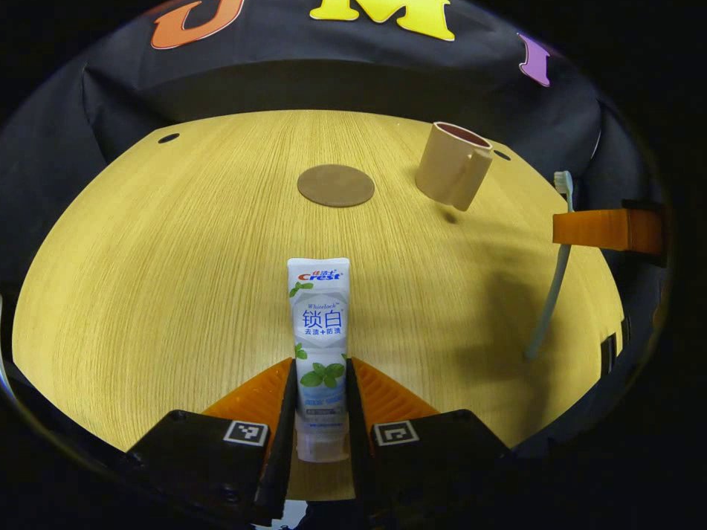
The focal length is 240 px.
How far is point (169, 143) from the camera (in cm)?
35.9
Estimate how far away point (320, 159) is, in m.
0.318
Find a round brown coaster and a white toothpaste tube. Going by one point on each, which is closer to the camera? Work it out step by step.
Round brown coaster: pixel (335, 185), depth ~ 27.5 cm
White toothpaste tube: pixel (320, 322), depth ~ 12.2 cm
Depths: 12.2 < 27.5
Closer: white toothpaste tube
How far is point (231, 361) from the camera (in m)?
0.152
